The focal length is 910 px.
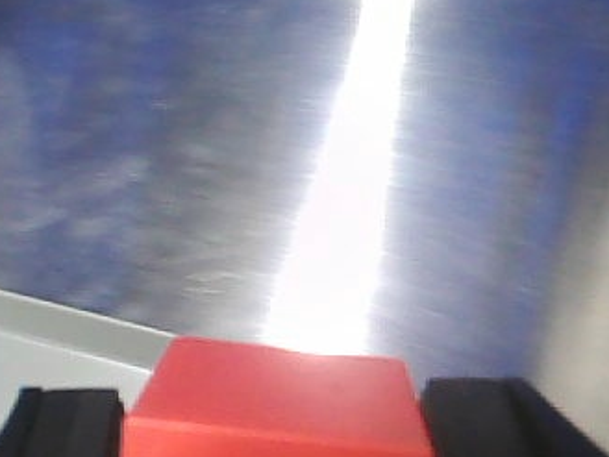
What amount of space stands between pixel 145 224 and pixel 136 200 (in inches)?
0.45

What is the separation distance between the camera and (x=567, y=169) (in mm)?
344

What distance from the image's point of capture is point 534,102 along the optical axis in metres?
0.356

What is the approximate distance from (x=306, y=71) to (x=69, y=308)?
133mm

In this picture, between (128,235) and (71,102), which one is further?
(71,102)

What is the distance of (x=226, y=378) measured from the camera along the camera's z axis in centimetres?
11.4

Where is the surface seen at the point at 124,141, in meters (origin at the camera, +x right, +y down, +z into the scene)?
(-0.071, -0.035, 0.362)

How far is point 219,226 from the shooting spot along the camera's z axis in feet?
1.125

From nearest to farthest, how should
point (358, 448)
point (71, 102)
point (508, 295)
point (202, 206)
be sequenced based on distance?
point (358, 448) < point (508, 295) < point (202, 206) < point (71, 102)

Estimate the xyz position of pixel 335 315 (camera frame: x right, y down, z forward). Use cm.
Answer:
(1.1, 3.1, 32.6)

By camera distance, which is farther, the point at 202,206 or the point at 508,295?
the point at 202,206

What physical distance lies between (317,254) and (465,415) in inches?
8.98

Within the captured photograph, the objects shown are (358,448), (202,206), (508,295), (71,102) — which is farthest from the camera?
(71,102)

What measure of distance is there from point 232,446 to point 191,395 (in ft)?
0.038

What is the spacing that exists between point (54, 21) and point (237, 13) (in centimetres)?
8.0

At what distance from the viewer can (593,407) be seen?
306 mm

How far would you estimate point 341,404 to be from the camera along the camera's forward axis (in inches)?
4.31

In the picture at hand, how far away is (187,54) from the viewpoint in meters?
0.379

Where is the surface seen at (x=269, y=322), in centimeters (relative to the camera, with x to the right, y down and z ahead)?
(-1.2, 3.3, 32.5)

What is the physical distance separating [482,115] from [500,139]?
1.3cm

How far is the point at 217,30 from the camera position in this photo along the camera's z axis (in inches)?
15.09

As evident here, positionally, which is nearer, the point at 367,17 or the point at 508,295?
the point at 508,295

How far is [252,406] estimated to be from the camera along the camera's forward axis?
10.5cm
